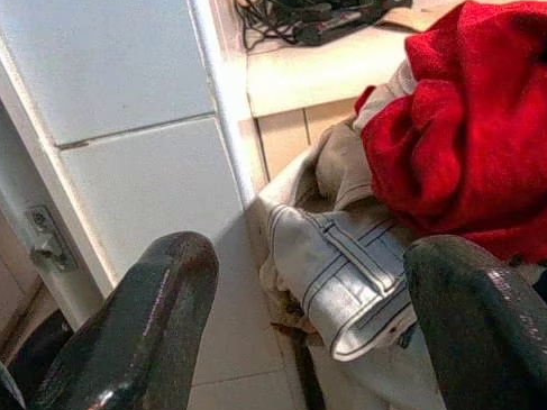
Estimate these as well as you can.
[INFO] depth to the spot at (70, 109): 29.6 centimetres.
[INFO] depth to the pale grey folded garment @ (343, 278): 25.7 centimetres.
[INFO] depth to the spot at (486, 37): 23.2 centimetres.
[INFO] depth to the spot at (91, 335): 6.5 centimetres.
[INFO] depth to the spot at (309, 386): 49.7 centimetres.
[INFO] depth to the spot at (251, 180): 35.0 centimetres.
